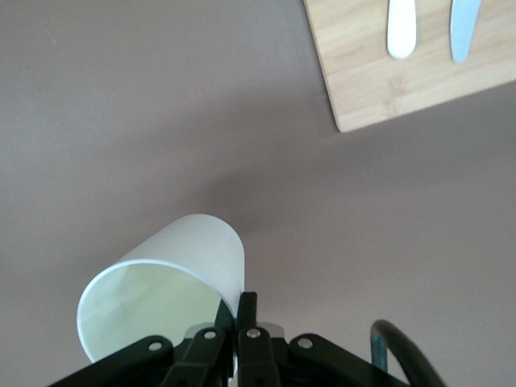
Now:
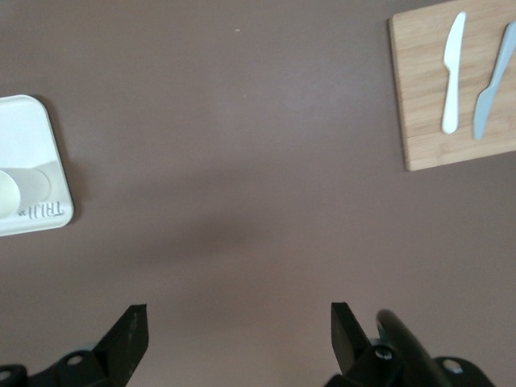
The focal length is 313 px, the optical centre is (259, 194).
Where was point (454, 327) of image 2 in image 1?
[436, 346]
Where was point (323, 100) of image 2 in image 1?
[177, 29]
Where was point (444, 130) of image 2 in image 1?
[393, 52]
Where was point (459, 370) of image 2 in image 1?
on the gripper
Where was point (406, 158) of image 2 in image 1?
[333, 111]
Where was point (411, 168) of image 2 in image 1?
[342, 129]
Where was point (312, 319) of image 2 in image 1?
hidden
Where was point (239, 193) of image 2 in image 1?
[95, 191]
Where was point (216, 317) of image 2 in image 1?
hidden
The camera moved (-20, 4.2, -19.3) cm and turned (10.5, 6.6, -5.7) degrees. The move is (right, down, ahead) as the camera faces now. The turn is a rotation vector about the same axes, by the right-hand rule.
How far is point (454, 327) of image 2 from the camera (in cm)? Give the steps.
Match in image 1: (436, 346)
Lens distortion: small
Without the rotation = (436, 346) rotated by (-10.5, -6.6, 5.7) degrees = (389, 430)
Shift in y = 430 - 327 = 103 px
Pixels from centre = 430 - 194 = 236 px
Depth = (focal length × move down - pixels from centre × move ahead) / shift = (313 × 4.2 - 236 × (-19.3)) / 103 = (1314.6 - (-4554.8)) / 103 = 5869.4 / 103 = 57.0 cm
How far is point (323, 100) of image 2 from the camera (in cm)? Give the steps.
Match in image 1: (177, 29)
Lens distortion: small
Without the rotation = (177, 29) rotated by (-10.5, -6.6, 5.7) degrees = (159, 84)
Shift in x = 159 - 323 = -164 px
Pixels from centre = 159 - 259 = -100 px
Depth = (focal length × move right - pixels from centre × move ahead) / shift = (313 × (-20) - (-100) × (-19.3)) / (-164) = (-6260 - 1930) / (-164) = -8190 / (-164) = 49.9 cm
